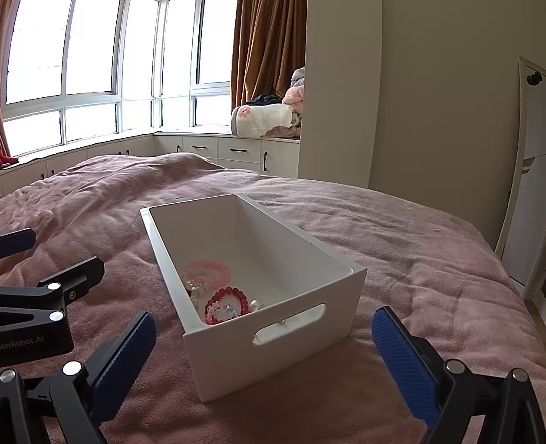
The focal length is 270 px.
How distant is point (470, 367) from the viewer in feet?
0.668

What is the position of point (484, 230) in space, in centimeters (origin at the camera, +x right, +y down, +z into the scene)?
(117.7, 2.8, 114.2)

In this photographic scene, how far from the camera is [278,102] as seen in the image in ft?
5.743

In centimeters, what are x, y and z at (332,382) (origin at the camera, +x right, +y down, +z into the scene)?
(6.1, 15.8, 22.7)

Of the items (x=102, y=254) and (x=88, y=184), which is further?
(x=88, y=184)

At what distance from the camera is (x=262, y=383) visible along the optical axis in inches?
8.93

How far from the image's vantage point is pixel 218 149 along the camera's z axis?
1924mm

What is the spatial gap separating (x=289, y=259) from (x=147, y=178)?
22.18 inches

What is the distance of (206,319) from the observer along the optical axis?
12.16 inches

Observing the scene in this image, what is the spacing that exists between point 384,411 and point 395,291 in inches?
7.81

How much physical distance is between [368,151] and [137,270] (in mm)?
1160

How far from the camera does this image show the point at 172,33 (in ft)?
7.753

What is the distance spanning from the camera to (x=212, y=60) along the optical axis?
7.559ft

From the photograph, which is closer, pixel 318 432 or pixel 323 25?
pixel 318 432

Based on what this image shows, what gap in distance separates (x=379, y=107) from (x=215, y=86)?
179.7cm

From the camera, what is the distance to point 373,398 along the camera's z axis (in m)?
0.203

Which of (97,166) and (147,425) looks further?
(97,166)

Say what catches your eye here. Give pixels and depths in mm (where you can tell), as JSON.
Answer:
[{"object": "white panel", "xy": [534, 171]}, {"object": "pink bedspread", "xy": [416, 249], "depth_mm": 480}, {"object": "pale pink bead bracelet", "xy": [207, 271]}, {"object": "white box", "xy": [308, 297], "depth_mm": 223}, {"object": "red bead bracelet", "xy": [227, 298]}]
